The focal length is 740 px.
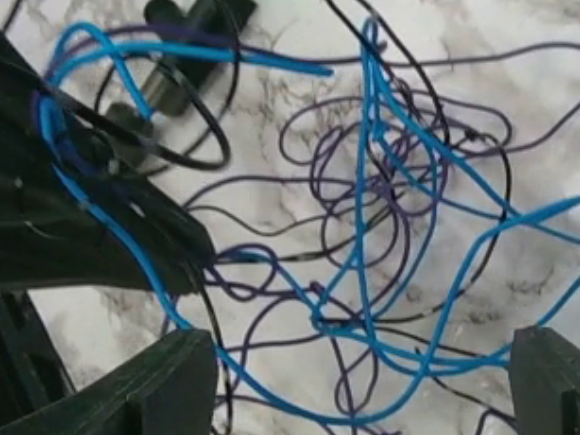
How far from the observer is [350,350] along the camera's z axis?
300 mm

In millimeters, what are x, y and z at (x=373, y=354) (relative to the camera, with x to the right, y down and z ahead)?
(33, 54, 292)

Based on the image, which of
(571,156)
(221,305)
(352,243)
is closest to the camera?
(571,156)

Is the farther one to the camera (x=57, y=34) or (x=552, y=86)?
(x=57, y=34)

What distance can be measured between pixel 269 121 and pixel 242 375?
12.3 cm

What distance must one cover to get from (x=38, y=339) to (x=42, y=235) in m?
0.27

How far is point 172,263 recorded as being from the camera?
0.20 m

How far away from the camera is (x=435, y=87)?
30.8cm

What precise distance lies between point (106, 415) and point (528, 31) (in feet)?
0.79

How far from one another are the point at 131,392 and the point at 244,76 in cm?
29.7

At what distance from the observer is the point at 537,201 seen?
0.26 metres

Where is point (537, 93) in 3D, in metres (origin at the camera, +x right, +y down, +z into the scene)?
(0.094, -0.047, 0.275)

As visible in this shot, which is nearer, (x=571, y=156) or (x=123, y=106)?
(x=571, y=156)

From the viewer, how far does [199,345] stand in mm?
137

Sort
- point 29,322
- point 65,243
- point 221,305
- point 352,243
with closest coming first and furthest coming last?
point 65,243, point 352,243, point 221,305, point 29,322

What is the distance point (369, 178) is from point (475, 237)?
60mm

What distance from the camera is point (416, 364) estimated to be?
0.913ft

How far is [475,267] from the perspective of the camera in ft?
0.89

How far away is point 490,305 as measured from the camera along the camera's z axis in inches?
10.41

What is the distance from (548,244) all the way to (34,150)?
169mm

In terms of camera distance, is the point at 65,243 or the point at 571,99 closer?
the point at 65,243

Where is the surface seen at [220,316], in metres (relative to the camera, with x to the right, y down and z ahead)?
(-0.032, 0.047, 0.355)

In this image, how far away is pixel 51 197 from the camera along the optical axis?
0.19m
